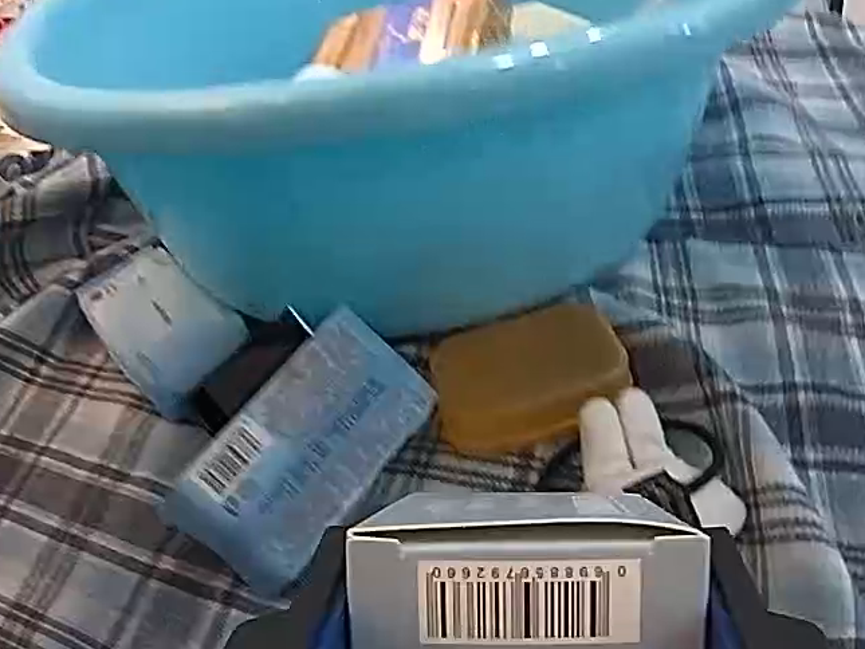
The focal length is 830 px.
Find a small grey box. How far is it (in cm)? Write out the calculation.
Location: (455, 581)
Opposite edges: (348, 581), (708, 581)
Apparent size = 708 - 348 = 360 px
Physical size: about 4.7 cm
Depth = focal length * physical size / apparent size = 830 * 4.7 / 360 = 10.8 cm
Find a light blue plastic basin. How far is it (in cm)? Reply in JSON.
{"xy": [447, 195], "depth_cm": 21.9}
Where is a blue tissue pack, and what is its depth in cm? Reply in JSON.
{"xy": [298, 460], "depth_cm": 21.8}
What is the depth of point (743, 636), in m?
0.09
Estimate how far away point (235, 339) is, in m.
0.28
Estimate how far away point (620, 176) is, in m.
0.25
